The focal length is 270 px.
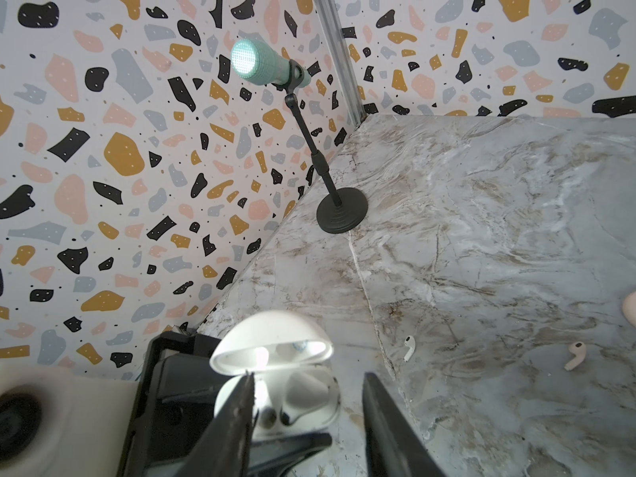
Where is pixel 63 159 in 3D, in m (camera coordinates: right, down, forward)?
(-0.397, -0.115, 0.400)

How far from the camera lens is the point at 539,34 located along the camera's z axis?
46.7cm

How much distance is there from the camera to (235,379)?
0.108m

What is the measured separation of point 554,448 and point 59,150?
0.724 metres

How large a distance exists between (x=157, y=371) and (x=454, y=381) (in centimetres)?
34.1

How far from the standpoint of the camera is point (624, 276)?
13.31 inches

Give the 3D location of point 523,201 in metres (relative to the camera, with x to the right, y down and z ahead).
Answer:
(0.332, -0.056, 0.444)

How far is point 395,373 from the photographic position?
1.220ft

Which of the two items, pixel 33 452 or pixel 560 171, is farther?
pixel 560 171

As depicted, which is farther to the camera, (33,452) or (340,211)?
(340,211)

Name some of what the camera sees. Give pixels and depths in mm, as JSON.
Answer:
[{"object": "loose white earbud", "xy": [411, 345], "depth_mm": 378}, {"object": "black stand", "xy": [342, 213], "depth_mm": 568}, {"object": "pale pink earbud", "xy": [574, 355], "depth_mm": 314}]

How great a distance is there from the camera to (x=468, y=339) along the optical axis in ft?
1.189

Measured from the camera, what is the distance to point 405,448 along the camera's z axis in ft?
0.208

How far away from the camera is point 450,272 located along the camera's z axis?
16.64 inches

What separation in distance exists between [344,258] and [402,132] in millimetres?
357

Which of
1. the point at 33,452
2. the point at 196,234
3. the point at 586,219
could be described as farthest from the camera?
the point at 196,234

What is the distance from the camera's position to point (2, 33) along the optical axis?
1.082 feet

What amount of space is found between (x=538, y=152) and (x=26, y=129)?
81.5 centimetres
